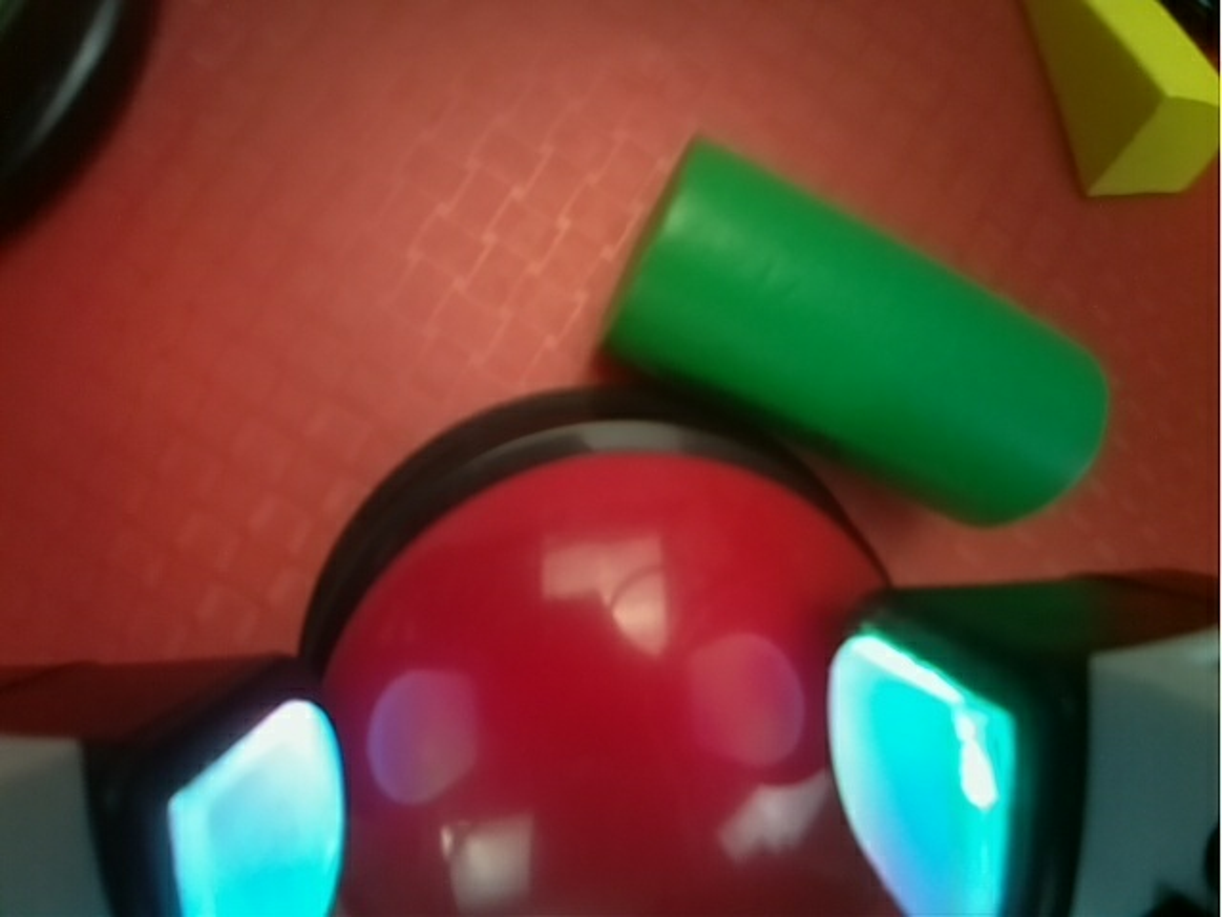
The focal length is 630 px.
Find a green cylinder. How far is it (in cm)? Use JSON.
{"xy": [860, 352], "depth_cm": 7.0}
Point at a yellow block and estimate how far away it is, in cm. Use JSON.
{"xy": [1131, 86], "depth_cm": 8.4}
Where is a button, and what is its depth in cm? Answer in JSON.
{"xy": [594, 709], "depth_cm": 6.6}
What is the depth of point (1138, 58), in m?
0.081
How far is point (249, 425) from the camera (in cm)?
9.1
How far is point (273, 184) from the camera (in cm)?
9.1
